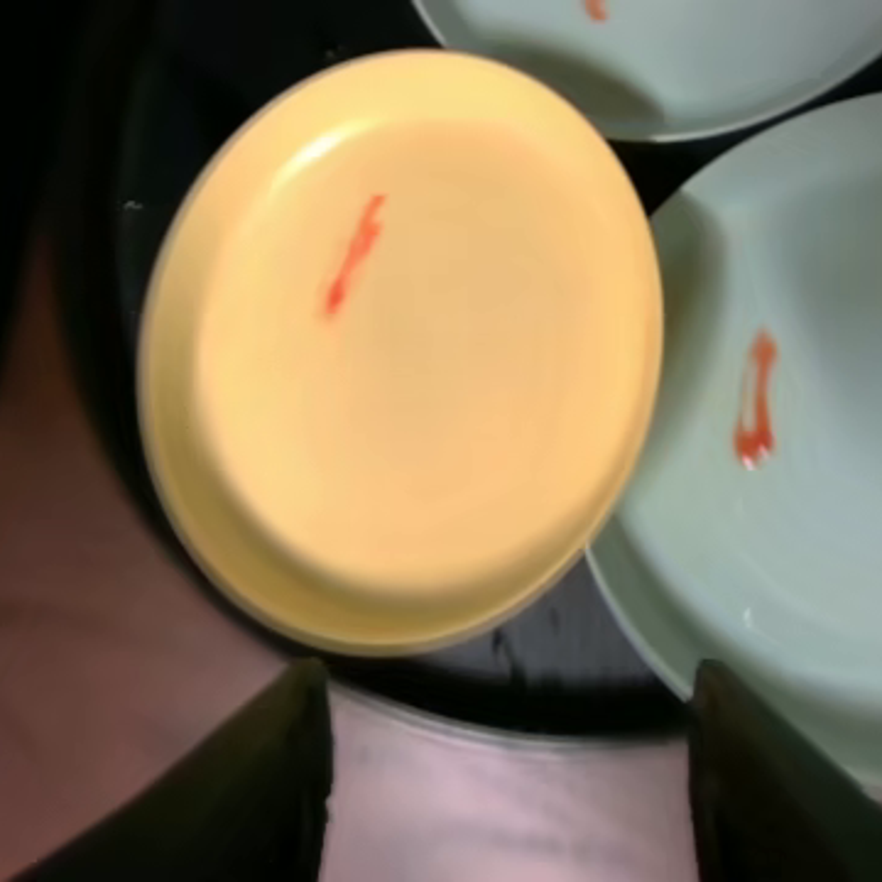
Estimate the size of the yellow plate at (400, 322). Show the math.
Physical size: about 17.9 cm
Edge pixels: (400, 55), (400, 650)
Size in pixels = 650 - 55 = 595 px
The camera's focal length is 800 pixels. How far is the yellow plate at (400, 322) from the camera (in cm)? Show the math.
Distance = focal length * physical size / size in pixels = 800 * 17.9 / 595 = 24.1 cm
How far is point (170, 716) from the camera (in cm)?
30.9
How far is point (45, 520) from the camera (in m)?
0.322
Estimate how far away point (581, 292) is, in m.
0.229
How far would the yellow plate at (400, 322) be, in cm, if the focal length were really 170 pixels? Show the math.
Distance = focal length * physical size / size in pixels = 170 * 17.9 / 595 = 5.1 cm
